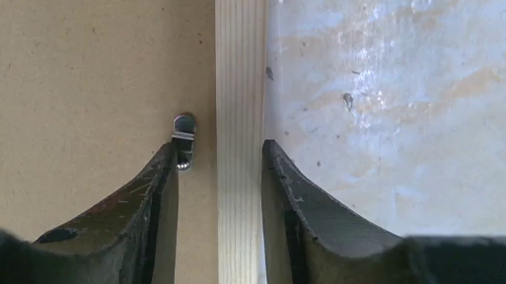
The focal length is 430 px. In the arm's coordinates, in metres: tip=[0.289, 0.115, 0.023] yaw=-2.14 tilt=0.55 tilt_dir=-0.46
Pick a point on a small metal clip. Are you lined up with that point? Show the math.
Small metal clip: at (185, 121)
Going straight down, the gripper lands at: (223, 142)
Error right in the image ~ -0.014 m
Error up in the image ~ 0.007 m
Image right, in the arm's axes = (cos(yaw), sin(yaw)) = (cos(-2.14), sin(-2.14)) = (-0.539, -0.842)
Image up, in the arm's axes = (-sin(yaw), cos(yaw)) = (0.842, -0.539)
Move = error right * image right + error up * image up = -0.014 * (-0.539, -0.842) + 0.007 * (0.842, -0.539) = (0.013, 0.008) m
New position = tip + move = (0.289, 0.115) + (0.013, 0.008) = (0.302, 0.123) m
Length of the move = sqrt(0.013**2 + 0.008**2) = 0.015 m
Lined up (within 0.02 m)? 0.015 < 0.02, so yes
